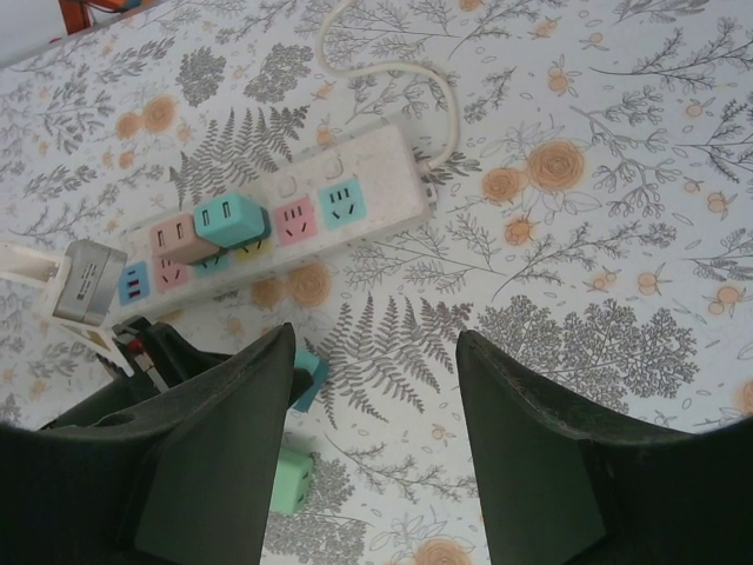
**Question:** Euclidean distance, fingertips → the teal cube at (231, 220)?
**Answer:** 223 mm

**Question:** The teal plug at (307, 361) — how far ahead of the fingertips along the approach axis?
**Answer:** 100 mm

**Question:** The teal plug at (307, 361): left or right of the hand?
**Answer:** Left

